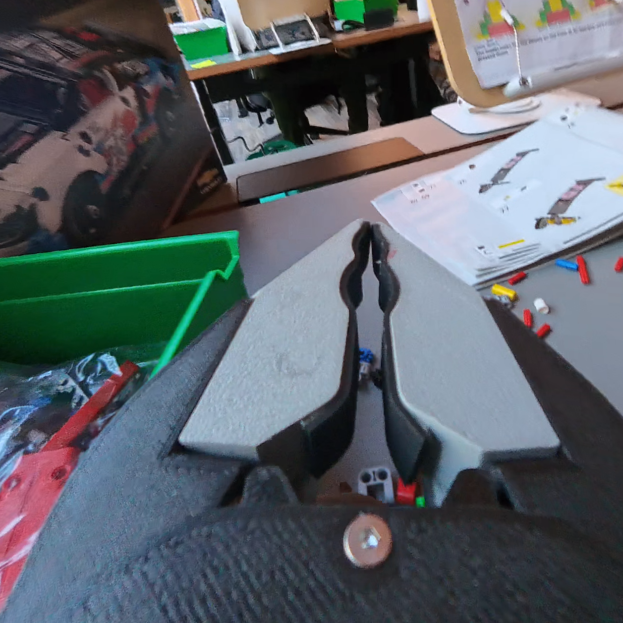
Quick one: depth of point <184, 121>?
=> Roughly 490mm from the viewpoint.
Quick one: depth of the green bin at <51, 280>?
=> Roughly 252mm from the viewpoint.
Quick one: depth of point <557, 140>?
=> Roughly 371mm from the viewpoint.
Quick one: depth of point <190, 340>?
=> Roughly 167mm from the viewpoint.
